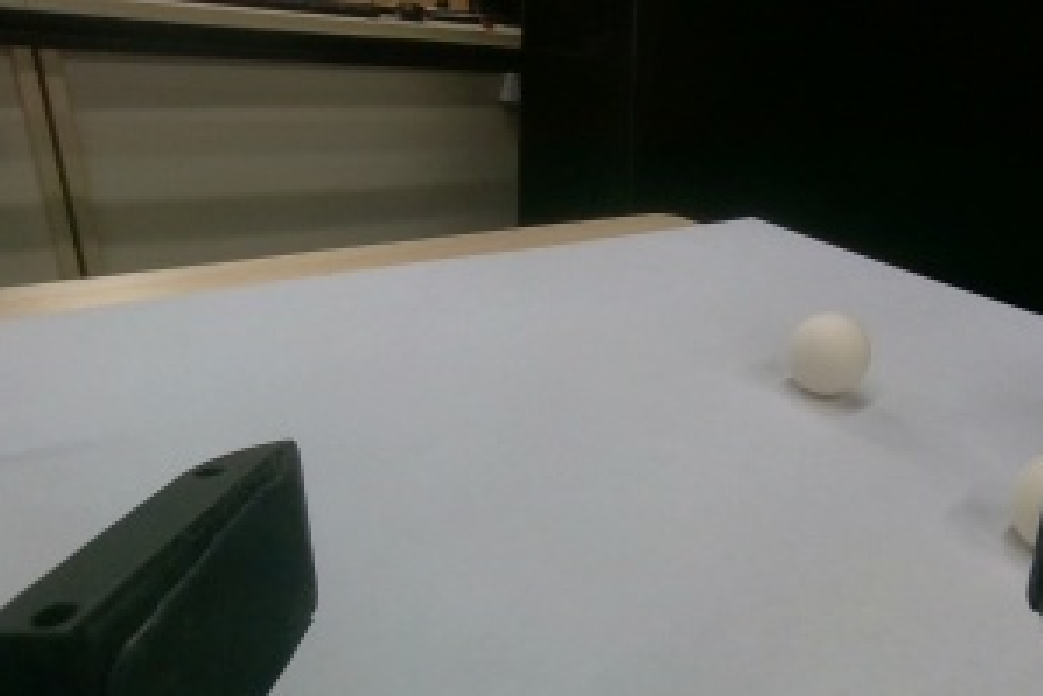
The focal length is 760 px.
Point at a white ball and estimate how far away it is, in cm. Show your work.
Position in the image: (827, 344)
Endpoints: (831, 313), (831, 393)
Size in pixels = 393 - 313 = 80 px
Actual size ≈ 3.8 cm
Depth = focal length × actual size / size in pixels = 760 × 3.8 / 80 = 36.1 cm
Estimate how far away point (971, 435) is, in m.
0.356
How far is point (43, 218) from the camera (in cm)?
125.1
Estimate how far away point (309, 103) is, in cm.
144.9
